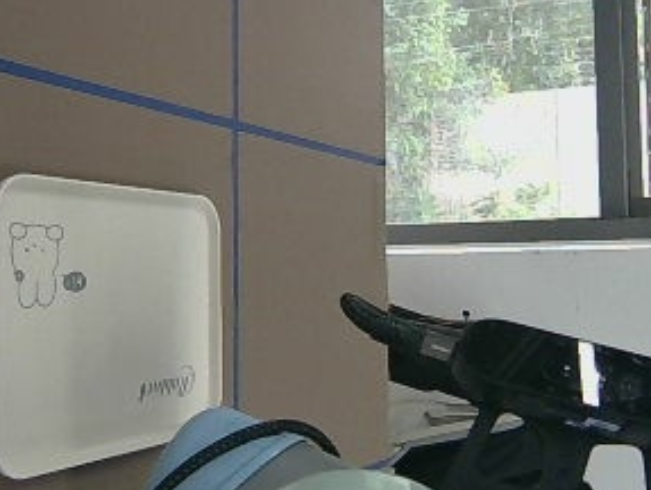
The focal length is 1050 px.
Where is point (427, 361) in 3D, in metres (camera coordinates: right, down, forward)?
(0.036, 0.041, 0.370)

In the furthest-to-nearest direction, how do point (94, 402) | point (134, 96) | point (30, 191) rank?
point (134, 96)
point (94, 402)
point (30, 191)

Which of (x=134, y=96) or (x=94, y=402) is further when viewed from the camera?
(x=134, y=96)

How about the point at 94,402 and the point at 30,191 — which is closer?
the point at 30,191

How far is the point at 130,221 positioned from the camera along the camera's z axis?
2.932 feet

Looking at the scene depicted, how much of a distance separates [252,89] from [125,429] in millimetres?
393

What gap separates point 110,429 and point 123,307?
0.10 metres

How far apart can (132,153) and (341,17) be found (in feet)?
1.56

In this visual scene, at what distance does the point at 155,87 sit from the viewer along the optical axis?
935 millimetres

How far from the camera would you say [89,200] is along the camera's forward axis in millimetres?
843

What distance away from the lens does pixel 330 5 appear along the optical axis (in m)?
1.27

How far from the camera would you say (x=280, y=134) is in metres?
1.15

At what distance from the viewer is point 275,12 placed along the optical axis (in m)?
1.14

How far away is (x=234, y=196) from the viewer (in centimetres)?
105.7

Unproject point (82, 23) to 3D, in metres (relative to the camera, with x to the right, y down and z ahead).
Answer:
(-0.197, -0.180, 0.844)

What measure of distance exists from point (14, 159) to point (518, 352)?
1.700ft

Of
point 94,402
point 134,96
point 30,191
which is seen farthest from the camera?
point 134,96

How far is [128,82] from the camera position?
900 mm

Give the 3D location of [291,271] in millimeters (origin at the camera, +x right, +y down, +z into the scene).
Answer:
(-38, 29, 1163)

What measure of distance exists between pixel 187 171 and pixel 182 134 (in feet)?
0.11

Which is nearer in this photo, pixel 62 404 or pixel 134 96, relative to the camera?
pixel 62 404

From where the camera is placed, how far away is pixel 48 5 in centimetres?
80.7

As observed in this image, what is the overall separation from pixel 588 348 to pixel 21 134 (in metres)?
0.54
